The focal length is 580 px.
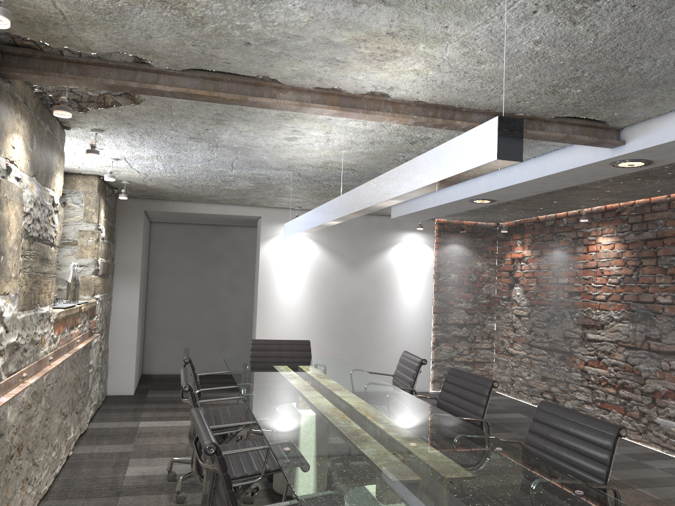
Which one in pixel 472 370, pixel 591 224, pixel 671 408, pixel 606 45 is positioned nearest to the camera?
pixel 606 45

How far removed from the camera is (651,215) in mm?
3944

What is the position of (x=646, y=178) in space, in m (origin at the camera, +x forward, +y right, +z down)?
(4.00, 2.12, -0.51)

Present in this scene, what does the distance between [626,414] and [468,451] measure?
252 cm

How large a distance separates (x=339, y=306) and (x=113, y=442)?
3.12m

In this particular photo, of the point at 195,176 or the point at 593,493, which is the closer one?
the point at 593,493

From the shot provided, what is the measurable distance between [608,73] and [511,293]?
3.53 metres

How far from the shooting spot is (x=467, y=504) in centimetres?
160

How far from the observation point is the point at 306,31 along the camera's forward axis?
1.99m

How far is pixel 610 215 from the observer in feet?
14.2

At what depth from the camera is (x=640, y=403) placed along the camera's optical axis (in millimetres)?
3955

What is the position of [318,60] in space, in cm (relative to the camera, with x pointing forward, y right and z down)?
(224, -7, -74)

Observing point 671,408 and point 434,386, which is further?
point 434,386

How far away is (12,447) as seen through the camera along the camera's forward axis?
2.67m

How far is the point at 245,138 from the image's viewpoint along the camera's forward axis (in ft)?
11.6

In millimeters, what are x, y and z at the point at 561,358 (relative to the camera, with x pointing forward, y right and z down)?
(4792, 1835, 862)

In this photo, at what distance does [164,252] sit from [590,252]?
17.6 feet

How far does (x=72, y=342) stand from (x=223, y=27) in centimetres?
270

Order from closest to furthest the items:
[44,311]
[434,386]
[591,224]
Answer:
[44,311] → [591,224] → [434,386]

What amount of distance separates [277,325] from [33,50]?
4796mm

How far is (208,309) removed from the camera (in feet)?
25.9

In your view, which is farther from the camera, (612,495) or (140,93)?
(612,495)

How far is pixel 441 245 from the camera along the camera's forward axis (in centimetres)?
712
